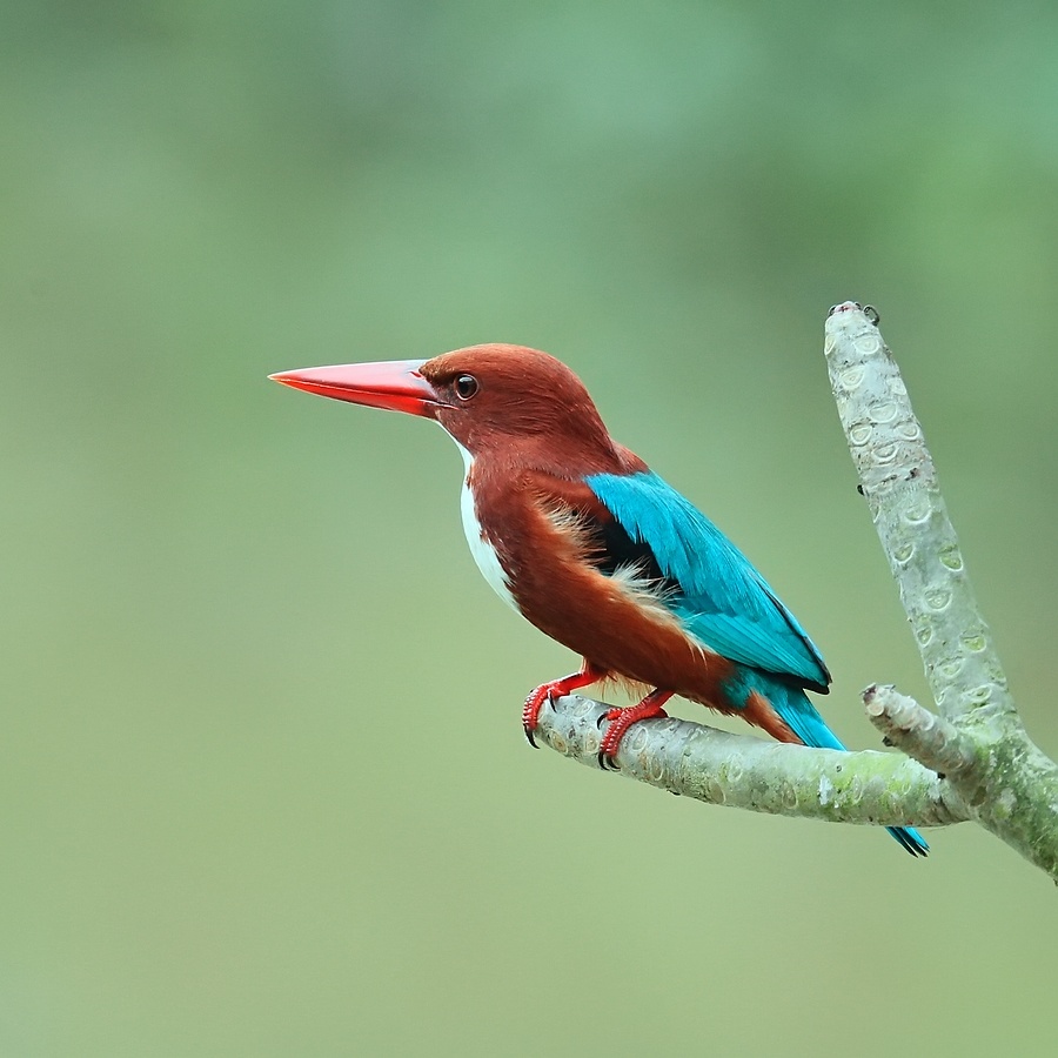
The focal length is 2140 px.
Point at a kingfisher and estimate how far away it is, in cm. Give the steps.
Location: (598, 547)
Edges: (354, 363), (923, 852)
Apparent size = √((923 - 354)² + (852 - 363)²) = 750 px
Actual size ≈ 24.5 cm
Depth = focal length · actual size / apparent size = 2140 · 24.5 / 750 = 69.9 cm
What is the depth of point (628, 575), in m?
0.697
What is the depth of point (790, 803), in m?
0.630
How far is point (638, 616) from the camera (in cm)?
69.4
